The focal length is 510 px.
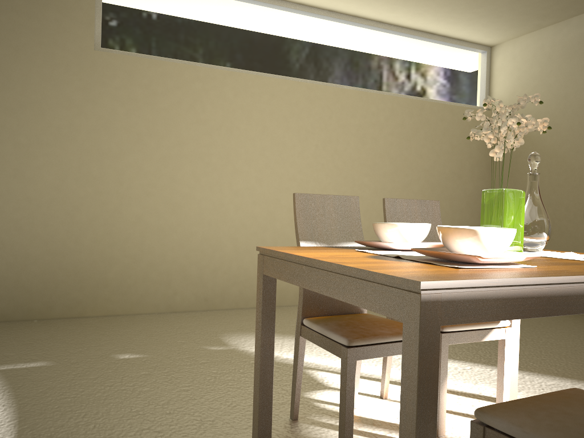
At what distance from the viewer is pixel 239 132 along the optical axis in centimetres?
470

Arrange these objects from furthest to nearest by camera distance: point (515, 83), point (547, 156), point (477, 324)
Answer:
1. point (515, 83)
2. point (547, 156)
3. point (477, 324)

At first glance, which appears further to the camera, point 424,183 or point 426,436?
point 424,183

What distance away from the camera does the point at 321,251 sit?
72.4 inches

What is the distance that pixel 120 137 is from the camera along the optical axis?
426cm

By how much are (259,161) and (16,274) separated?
225 centimetres

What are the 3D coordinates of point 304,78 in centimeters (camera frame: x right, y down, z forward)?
(13, -142, 509)

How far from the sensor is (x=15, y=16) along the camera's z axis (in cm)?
391

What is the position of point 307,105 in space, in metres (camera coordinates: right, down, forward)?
(0.15, -1.12, 4.99)

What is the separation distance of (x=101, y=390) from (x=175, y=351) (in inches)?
30.5

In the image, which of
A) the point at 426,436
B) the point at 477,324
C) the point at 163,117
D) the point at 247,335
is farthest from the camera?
the point at 163,117

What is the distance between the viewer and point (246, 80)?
4715 millimetres

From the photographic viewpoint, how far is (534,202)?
7.03 feet

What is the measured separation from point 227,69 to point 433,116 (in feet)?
7.80

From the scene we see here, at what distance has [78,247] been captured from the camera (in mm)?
4143

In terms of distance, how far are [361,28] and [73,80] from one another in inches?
116

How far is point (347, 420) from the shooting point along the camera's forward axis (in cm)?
186

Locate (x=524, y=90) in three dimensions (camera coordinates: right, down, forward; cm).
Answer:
(260, -143, 566)

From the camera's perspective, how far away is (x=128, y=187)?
169 inches

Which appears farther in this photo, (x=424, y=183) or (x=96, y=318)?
(x=424, y=183)

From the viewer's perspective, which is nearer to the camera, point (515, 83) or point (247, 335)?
point (247, 335)

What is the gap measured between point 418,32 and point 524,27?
1102mm

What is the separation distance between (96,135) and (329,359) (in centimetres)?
262
